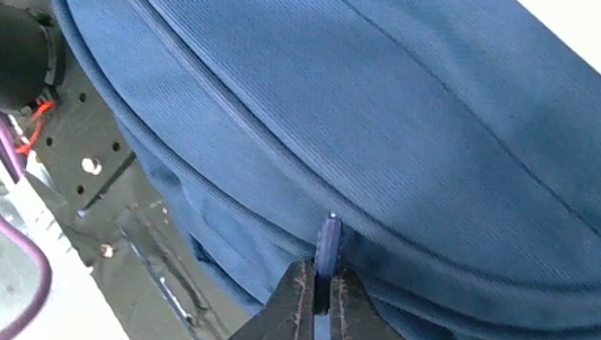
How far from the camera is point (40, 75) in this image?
35.8 cm

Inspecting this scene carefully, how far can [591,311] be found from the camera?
0.101m

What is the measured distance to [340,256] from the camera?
0.127 m

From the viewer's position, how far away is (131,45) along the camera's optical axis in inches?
6.51

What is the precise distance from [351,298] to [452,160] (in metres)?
0.034

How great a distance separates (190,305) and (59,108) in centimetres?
15.2

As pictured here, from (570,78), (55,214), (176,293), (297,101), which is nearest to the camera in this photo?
(570,78)

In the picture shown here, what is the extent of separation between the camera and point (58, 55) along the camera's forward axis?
362 millimetres

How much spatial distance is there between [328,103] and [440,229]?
3.5cm

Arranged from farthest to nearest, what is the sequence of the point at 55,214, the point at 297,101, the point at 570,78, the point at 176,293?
the point at 55,214
the point at 176,293
the point at 297,101
the point at 570,78

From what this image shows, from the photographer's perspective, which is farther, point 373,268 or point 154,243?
point 154,243

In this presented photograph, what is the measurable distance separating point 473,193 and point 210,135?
0.235 feet

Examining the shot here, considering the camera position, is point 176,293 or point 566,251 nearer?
point 566,251

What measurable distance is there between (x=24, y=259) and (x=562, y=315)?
37.8cm

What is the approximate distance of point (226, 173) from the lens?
15.1cm

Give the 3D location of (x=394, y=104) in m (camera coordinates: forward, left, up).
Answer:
(0.116, -0.019, 0.013)

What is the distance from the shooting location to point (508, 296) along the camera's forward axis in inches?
4.16

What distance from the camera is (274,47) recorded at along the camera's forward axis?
4.95 inches

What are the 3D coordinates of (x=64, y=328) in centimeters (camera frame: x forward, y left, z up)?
(37.8, 15.6, -10.6)

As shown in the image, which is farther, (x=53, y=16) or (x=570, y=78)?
(x=53, y=16)

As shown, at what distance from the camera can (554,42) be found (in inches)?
3.93

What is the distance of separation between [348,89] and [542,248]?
0.164 feet

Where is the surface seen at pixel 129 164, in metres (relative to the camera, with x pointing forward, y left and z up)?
(0.350, 0.103, 0.002)
